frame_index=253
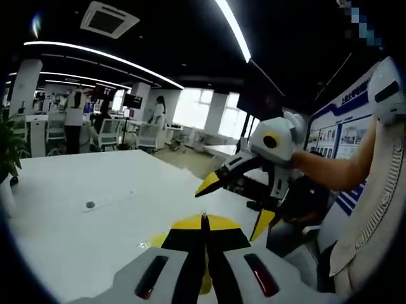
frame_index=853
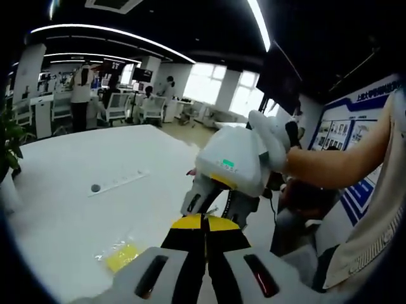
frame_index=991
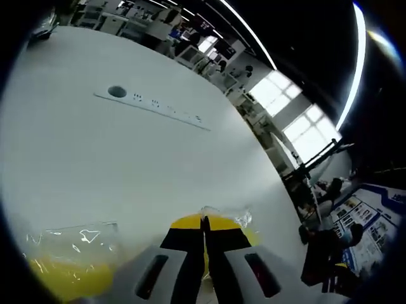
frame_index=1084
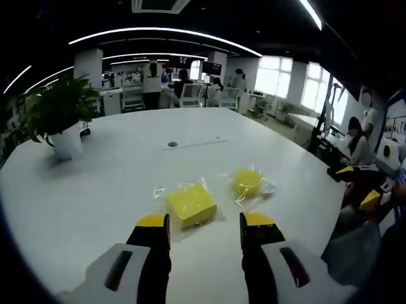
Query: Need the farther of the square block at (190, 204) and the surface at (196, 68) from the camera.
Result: The surface at (196, 68) is the more distant one.
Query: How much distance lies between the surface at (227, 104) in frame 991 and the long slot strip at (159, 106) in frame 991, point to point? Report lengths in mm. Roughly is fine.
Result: The distance is about 571 mm.
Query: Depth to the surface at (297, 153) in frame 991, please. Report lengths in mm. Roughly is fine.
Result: Maybe 3792 mm.
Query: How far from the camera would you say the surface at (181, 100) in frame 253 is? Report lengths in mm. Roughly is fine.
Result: 5703 mm from the camera.
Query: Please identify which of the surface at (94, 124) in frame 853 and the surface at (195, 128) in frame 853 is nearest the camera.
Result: Going with the surface at (94, 124) in frame 853.
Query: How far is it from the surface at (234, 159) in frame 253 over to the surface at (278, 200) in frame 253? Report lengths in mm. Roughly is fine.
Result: Around 102 mm, point to point.
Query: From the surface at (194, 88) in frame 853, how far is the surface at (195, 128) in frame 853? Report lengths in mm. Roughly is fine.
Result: The distance is about 2083 mm.
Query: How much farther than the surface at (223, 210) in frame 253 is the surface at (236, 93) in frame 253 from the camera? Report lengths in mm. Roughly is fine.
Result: Approximately 4301 mm.
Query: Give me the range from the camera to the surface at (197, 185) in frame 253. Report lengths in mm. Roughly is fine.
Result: Roughly 816 mm from the viewpoint.
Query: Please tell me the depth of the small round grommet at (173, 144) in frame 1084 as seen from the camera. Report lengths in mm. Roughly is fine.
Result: About 525 mm.
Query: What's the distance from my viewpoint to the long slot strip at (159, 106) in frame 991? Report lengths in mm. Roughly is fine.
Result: 267 mm.
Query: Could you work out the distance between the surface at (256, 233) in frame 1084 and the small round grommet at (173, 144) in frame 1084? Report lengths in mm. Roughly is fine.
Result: I'd say 490 mm.
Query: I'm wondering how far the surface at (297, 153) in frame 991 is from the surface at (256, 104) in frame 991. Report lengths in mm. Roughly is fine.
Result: ~2328 mm
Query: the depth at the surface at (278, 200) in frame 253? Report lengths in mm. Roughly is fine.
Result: It's roughly 167 mm from the lens.
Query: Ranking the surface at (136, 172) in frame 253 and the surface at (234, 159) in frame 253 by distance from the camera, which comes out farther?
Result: Farther: the surface at (136, 172) in frame 253
